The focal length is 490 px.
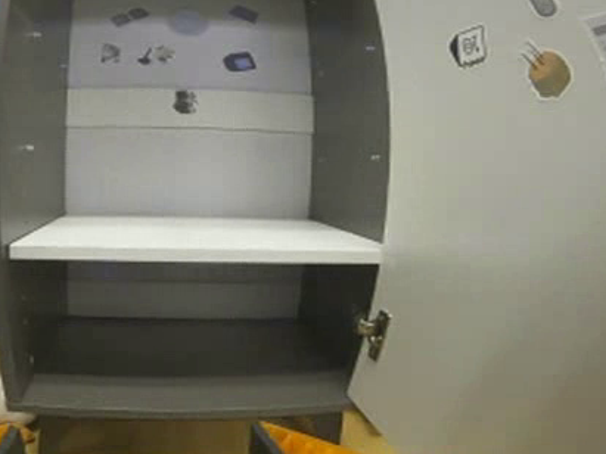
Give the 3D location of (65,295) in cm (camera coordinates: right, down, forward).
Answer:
(-40.2, 13.5, 72.3)

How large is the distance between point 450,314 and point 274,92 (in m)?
0.568

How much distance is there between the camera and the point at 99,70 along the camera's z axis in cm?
72.4

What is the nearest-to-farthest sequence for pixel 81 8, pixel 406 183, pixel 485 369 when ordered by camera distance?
pixel 485 369
pixel 406 183
pixel 81 8

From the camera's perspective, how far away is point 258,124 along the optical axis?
0.811m

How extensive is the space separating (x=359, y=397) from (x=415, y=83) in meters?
0.406

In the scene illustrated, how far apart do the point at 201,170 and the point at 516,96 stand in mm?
581

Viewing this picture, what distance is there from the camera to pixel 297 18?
2.708ft

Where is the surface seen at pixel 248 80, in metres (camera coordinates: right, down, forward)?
(-0.082, -0.295, 0.803)

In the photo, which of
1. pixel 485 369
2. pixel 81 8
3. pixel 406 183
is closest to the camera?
pixel 485 369

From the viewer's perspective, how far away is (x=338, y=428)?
0.570 m

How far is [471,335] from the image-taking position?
379 millimetres

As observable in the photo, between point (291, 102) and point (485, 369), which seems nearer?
point (485, 369)

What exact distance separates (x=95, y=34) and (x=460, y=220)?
69.4 centimetres

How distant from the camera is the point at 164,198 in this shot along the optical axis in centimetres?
78.3

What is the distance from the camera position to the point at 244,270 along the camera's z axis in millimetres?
854

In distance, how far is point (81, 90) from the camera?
715 mm

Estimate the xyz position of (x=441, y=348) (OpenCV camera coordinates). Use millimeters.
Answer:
(136, 121, 416)

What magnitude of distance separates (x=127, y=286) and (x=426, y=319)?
22.12 inches

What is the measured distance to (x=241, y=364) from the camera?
65.5 cm

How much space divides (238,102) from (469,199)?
52.5 centimetres

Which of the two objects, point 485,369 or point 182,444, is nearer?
point 485,369

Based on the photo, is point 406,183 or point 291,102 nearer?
point 406,183
